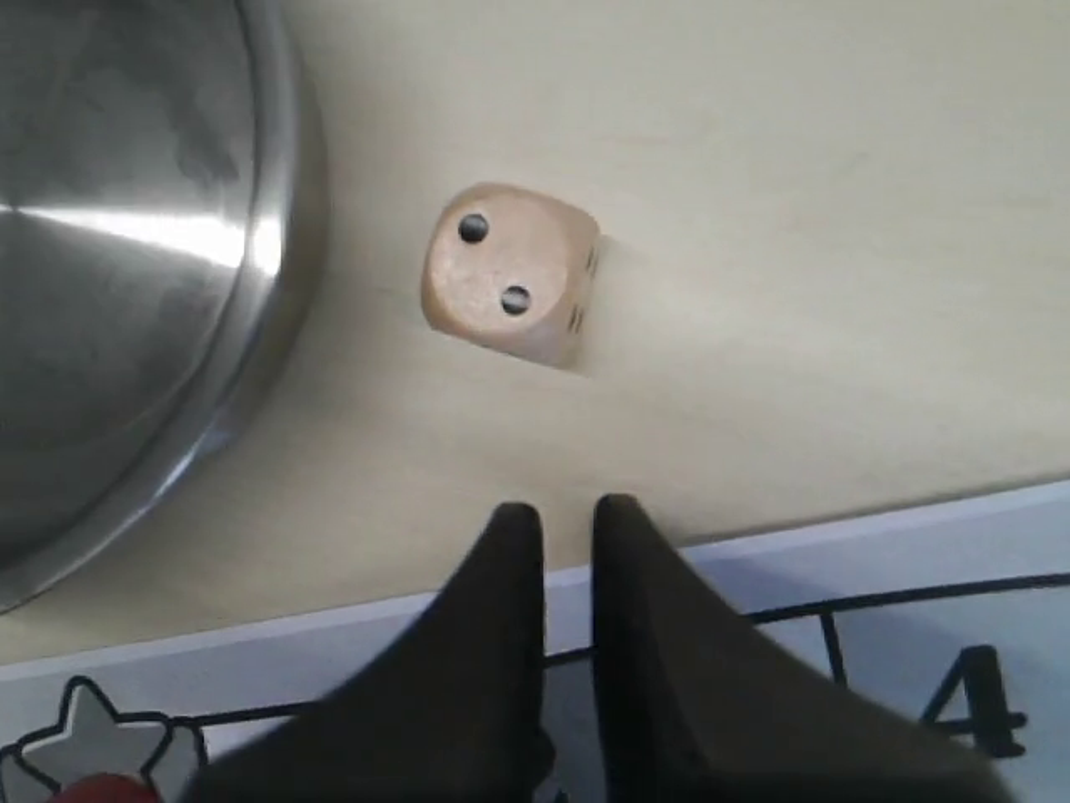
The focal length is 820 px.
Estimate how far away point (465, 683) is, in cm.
6.9
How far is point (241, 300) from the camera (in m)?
0.143
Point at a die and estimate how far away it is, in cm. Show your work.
Position in the image: (510, 266)
Edges: (488, 347), (533, 192)
Size in pixels = √((533 - 488)² + (347 - 192)²) = 161 px
Physical size ≈ 3.0 cm
Depth = focal length × physical size / size in pixels = 820 × 3.0 / 161 = 15.3 cm
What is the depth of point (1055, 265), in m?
0.165
